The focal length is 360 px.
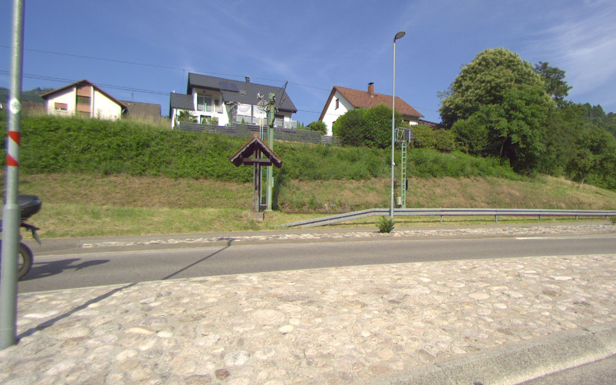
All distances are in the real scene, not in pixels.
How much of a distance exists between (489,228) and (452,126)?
3322cm

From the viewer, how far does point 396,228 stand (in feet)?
42.2

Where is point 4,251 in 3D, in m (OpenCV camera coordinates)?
(-4.50, 0.84, 5.54)

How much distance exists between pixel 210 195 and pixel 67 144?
34.2 ft

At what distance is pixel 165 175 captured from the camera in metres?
26.3

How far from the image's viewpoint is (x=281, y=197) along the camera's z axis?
88.3 feet

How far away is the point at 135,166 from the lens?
86.4 feet

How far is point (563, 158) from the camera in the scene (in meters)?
49.3

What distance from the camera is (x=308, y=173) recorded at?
3098 cm

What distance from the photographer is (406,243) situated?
397 inches

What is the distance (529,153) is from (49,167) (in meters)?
51.1

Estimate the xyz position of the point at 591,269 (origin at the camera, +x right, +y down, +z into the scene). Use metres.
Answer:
(4.80, 1.25, 5.84)

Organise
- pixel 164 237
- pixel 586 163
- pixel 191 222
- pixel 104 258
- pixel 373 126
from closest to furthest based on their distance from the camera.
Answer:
pixel 104 258, pixel 164 237, pixel 191 222, pixel 373 126, pixel 586 163

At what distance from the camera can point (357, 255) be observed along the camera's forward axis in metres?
8.00

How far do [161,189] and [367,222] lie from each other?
15621 mm

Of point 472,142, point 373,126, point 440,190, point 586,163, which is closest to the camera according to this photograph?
point 440,190

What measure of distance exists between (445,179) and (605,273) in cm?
3112

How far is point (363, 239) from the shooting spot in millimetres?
10685

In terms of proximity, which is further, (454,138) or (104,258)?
(454,138)

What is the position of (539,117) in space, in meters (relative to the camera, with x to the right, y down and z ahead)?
(27.47, -8.60, 41.34)

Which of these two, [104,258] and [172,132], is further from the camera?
[172,132]

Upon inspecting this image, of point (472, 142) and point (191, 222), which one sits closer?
point (191, 222)

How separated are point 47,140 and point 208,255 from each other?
24.6 m
